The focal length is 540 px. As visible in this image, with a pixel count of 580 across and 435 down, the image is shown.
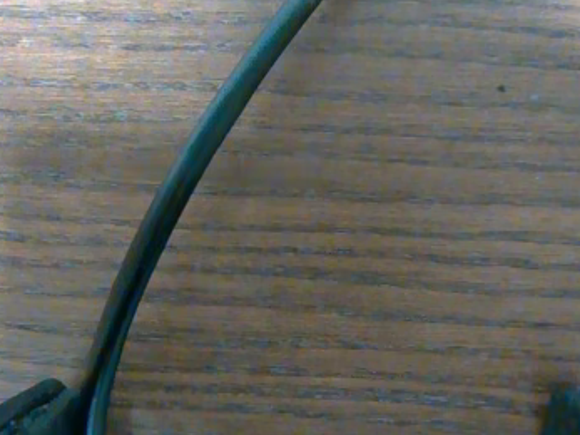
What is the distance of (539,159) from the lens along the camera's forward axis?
95 millimetres

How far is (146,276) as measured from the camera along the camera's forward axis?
100 mm

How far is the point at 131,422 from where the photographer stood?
0.100 m

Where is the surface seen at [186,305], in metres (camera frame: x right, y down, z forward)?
(-0.019, 0.016, 0.100)

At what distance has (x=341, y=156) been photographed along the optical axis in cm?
9.8

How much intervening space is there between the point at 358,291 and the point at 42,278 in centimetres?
5.8

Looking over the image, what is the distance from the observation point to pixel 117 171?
0.101 meters

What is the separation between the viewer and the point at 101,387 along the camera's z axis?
0.326 ft

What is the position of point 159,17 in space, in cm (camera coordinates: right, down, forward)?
(-2.4, -3.7, 10.1)

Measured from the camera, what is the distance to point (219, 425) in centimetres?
9.9

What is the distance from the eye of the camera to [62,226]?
0.335ft

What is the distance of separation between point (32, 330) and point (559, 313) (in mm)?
96

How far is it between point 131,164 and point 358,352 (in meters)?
0.054

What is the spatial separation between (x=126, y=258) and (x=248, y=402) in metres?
0.034

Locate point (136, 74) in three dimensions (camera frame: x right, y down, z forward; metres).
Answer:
(-0.028, -0.026, 0.101)

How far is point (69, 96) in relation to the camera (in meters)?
0.102

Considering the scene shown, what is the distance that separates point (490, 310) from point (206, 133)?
0.060 m

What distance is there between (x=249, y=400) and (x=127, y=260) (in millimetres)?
34
